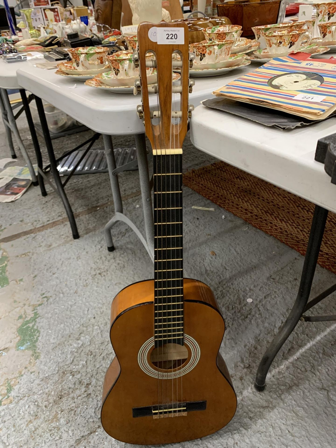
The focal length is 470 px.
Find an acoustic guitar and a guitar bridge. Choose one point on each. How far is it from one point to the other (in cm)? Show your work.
Acoustic guitar: at (166, 304), depth ≈ 91.7 cm
Guitar bridge: at (169, 409), depth ≈ 99.7 cm
Gap in the image plane ≈ 23.9 cm
Depth gap = 99.7 - 91.7 = 8.0 cm
Total distance = sqrt(gap in the image plane^2 + depth gap^2) = sqrt(23.9^2 + 8.0^2) = 25.2 cm
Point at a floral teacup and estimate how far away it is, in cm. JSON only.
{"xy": [125, 64], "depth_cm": 97.0}
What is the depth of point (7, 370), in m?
1.237
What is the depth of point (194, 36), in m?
1.198
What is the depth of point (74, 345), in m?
1.292
